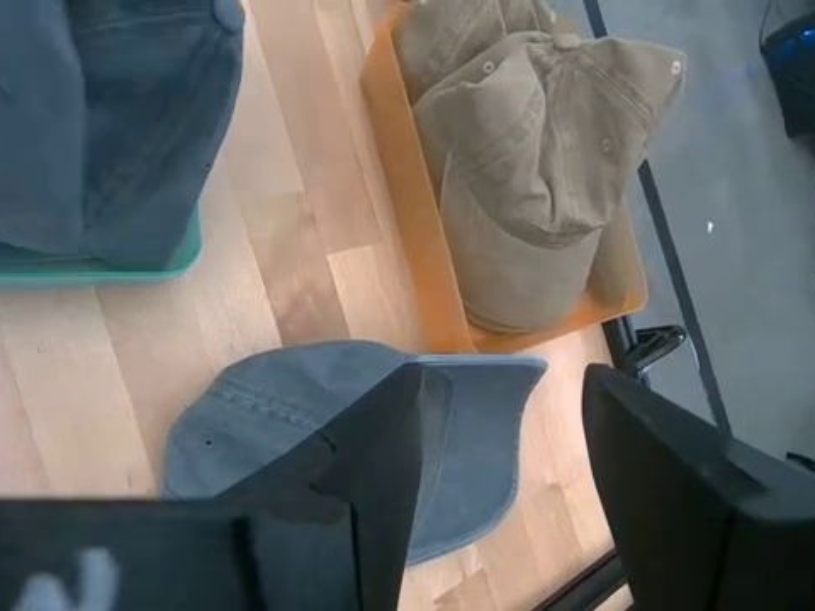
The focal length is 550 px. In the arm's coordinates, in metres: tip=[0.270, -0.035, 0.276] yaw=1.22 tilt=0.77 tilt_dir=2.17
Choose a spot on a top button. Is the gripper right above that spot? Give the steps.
Top button: pixel (566, 41)
Spot straight below the gripper: (266, 423)
Offset right in the picture ≈ 0.153 m
Offset up in the picture ≈ 0.248 m
Picture right, in the arm's axes = (cos(yaw), sin(yaw)) = (cos(1.22), sin(1.22)) = (0.344, 0.939)
Picture up, in the arm's axes = (-sin(yaw), cos(yaw)) = (-0.939, 0.344)
Move = offset right × picture right + offset up × picture up = 0.153 × (0.344, 0.939) + 0.248 × (-0.939, 0.344) = (-0.180, 0.229) m
New position = tip + move = (0.270, -0.035) + (-0.180, 0.229) = (0.090, 0.194) m
Length of the move = √((-0.180)² + 0.229²) = 0.291 m
Lined up (within 0.02 m)? 0.291 ≥ 0.02, so no
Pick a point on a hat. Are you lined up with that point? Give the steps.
Hat: pixel (539, 119)
Spot straight below the gripper: (266, 423)
Offset right in the picture ≈ 0.136 m
Offset up in the picture ≈ 0.189 m
Picture right, in the arm's axes = (cos(yaw), sin(yaw)) = (cos(1.22), sin(1.22)) = (0.344, 0.939)
Picture up, in the arm's axes = (-sin(yaw), cos(yaw)) = (-0.939, 0.344)
Move = offset right × picture right + offset up × picture up = 0.136 × (0.344, 0.939) + 0.189 × (-0.939, 0.344) = (-0.131, 0.193) m
New position = tip + move = (0.270, -0.035) + (-0.131, 0.193) = (0.139, 0.158) m
Length of the move = √((-0.131)² + 0.193²) = 0.233 m
Lined up (within 0.02 m)? 0.233 ≥ 0.02, so no
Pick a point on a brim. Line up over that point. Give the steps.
Brim: pixel (520, 277)
Spot straight below the gripper: (266, 423)
Offset right in the picture ≈ 0.170 m
Offset up in the picture ≈ 0.107 m
Picture right, in the arm's axes = (cos(yaw), sin(yaw)) = (cos(1.22), sin(1.22)) = (0.344, 0.939)
Picture up, in the arm's axes = (-sin(yaw), cos(yaw)) = (-0.939, 0.344)
Move = offset right × picture right + offset up × picture up = 0.170 × (0.344, 0.939) + 0.107 × (-0.939, 0.344) = (-0.042, 0.196) m
New position = tip + move = (0.270, -0.035) + (-0.042, 0.196) = (0.228, 0.161) m
Length of the move = √((-0.042)² + 0.196²) = 0.200 m
Lined up already (within 0.02 m)? 0.200 ≥ 0.02, so no
